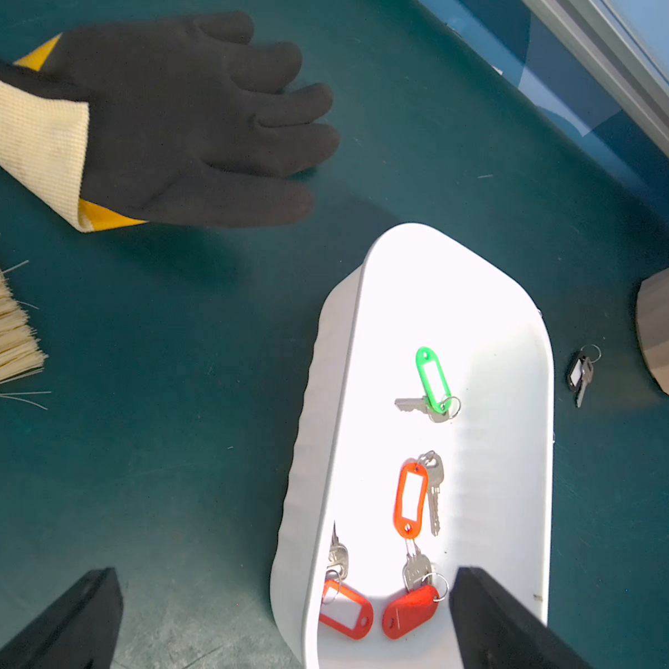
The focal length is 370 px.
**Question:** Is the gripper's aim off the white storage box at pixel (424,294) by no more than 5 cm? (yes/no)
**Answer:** no

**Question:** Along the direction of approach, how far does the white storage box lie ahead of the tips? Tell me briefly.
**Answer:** 17.4 cm more.

